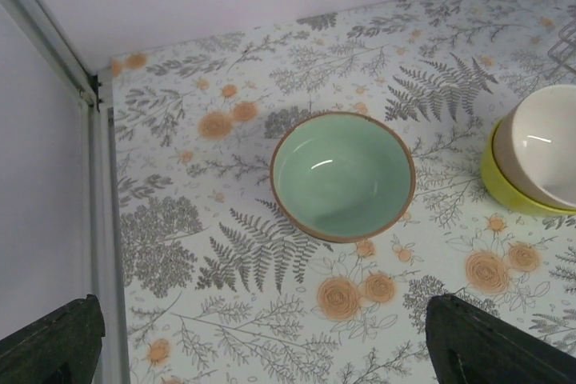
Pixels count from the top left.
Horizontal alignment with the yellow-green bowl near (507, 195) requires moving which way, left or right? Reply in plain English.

Relative to the end effector, the yellow-green bowl near (507, 195) falls on the right.

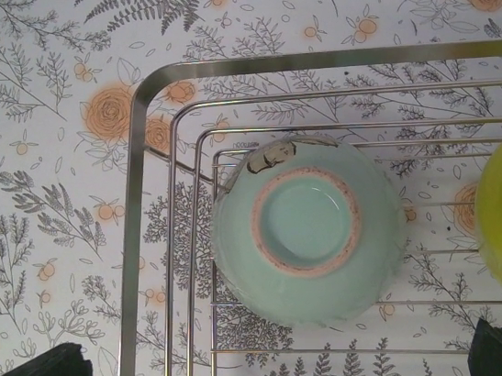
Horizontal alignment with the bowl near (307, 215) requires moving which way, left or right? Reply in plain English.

Relative to the end effector, the bowl near (307, 215) falls on the right.

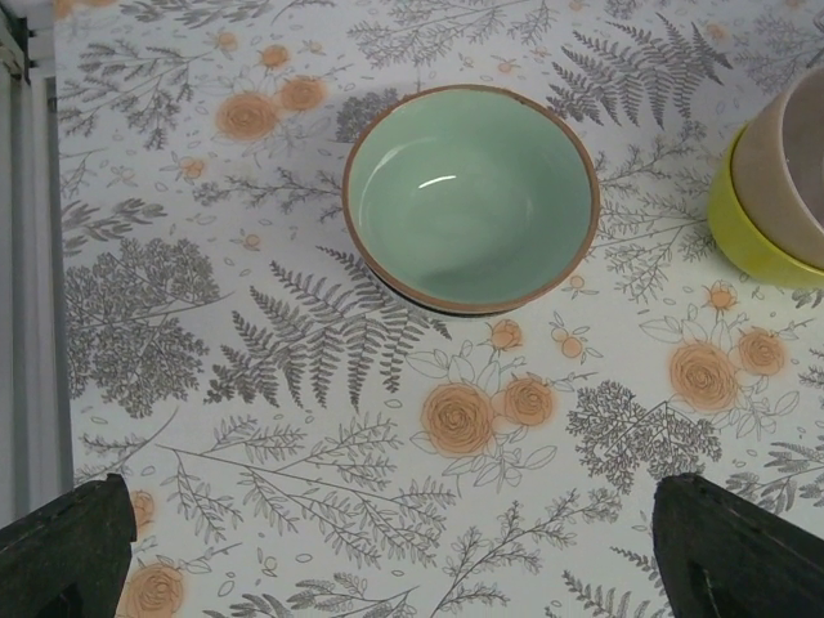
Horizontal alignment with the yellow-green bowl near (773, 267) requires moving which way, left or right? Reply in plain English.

Relative to the end effector, the yellow-green bowl near (773, 267) falls on the right.

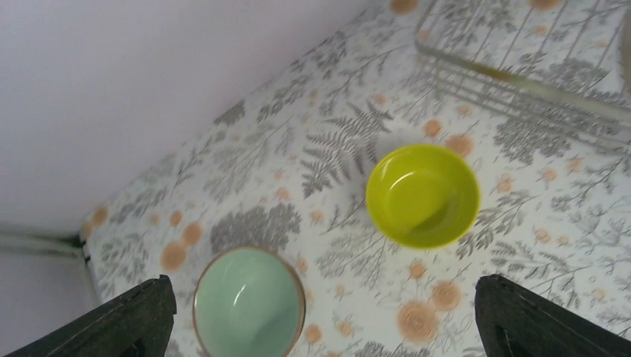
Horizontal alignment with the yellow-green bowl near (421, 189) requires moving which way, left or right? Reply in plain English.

Relative to the end effector, the yellow-green bowl near (421, 189) falls on the right.

